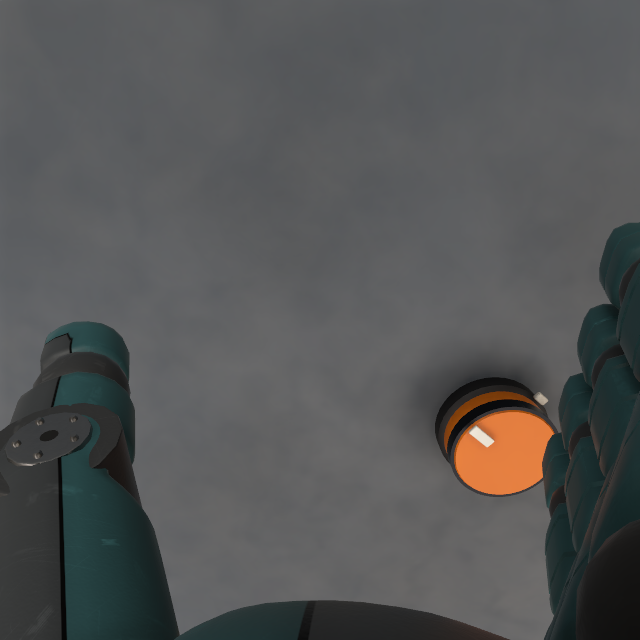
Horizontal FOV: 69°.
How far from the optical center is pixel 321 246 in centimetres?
25.6

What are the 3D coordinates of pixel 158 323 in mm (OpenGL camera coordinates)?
(-95, -2, -274)

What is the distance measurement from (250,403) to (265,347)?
40mm

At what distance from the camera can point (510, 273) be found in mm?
261

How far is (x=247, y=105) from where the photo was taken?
231 millimetres

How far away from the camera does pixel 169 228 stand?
25.3cm

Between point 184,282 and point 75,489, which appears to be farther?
point 184,282

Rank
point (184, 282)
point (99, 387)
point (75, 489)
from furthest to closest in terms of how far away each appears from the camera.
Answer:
1. point (184, 282)
2. point (99, 387)
3. point (75, 489)

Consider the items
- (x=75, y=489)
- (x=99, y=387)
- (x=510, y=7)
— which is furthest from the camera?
(x=510, y=7)

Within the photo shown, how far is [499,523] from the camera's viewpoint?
327 mm

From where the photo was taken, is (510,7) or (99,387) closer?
(99,387)

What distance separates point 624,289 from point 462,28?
159mm

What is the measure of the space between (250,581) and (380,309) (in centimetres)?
23.5

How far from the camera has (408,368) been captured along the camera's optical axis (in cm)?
28.3

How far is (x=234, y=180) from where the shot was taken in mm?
244

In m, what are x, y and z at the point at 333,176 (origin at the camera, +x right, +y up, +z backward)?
(0.007, 0.075, -0.243)

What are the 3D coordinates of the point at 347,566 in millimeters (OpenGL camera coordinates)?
(20, -182, -343)

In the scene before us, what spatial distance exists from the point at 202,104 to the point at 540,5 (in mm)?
166

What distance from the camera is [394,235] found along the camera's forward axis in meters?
0.25

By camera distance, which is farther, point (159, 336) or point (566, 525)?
point (159, 336)

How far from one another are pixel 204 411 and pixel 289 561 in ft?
0.45

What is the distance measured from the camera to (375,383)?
287 mm

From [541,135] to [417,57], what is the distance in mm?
74
